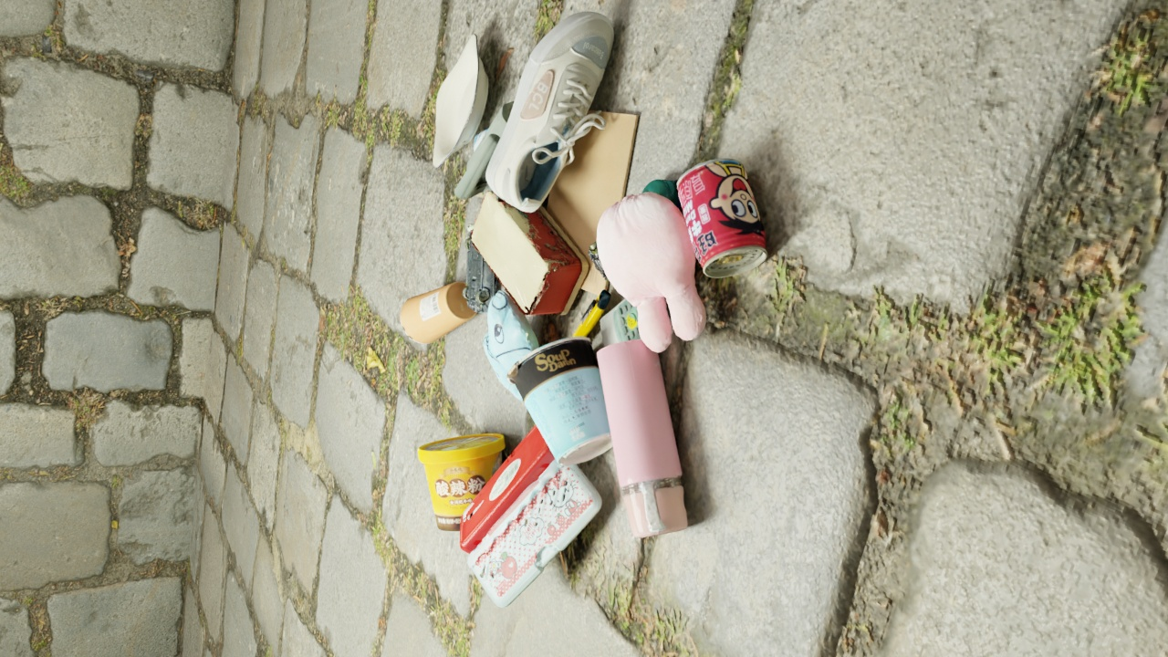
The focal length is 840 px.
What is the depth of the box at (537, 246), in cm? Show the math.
Edge pixels: (483, 198), (571, 304)
Real size ≈ 17.0 cm
Size in pixels = √((571 - 483)² + (304 - 198)²) = 138 px
Depth = focal length × real size / size in pixels = 840 × 17.0 / 138 = 103.5 cm
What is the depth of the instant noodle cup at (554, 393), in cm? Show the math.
Edge pixels: (545, 344), (594, 458)
Real size ≈ 14.2 cm
Size in pixels = √((594 - 545)² + (458 - 344)²) = 124 px
Depth = focal length × real size / size in pixels = 840 × 14.2 / 124 = 96.2 cm
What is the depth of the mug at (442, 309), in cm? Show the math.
Edge pixels: (401, 327), (467, 303)
Real size ≈ 10.5 cm
Size in pixels = √((467 - 401)² + (327 - 303)²) = 70 px
Depth = focal length × real size / size in pixels = 840 × 10.5 / 70 = 126.0 cm
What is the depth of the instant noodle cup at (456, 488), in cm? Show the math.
Edge pixels: (458, 436), (457, 530)
Real size ≈ 13.0 cm
Size in pixels = √((458 - 457)² + (530 - 436)²) = 94 px
Depth = focal length × real size / size in pixels = 840 × 13.0 / 94 = 116.2 cm
